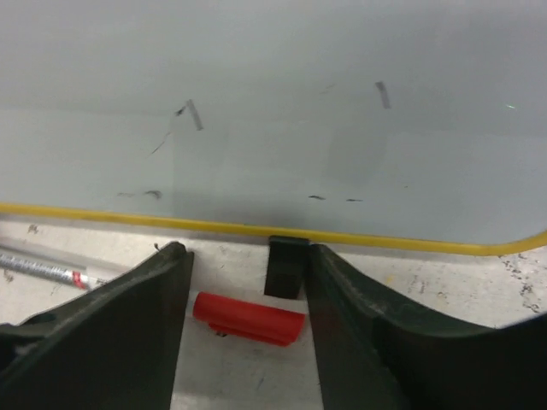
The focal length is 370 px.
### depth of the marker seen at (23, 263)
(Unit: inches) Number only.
6.0

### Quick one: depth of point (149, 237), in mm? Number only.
154

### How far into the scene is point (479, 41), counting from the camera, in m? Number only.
0.069

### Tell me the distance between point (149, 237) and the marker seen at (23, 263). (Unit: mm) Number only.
56

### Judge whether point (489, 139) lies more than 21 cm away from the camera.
no

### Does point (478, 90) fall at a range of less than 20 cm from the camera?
yes

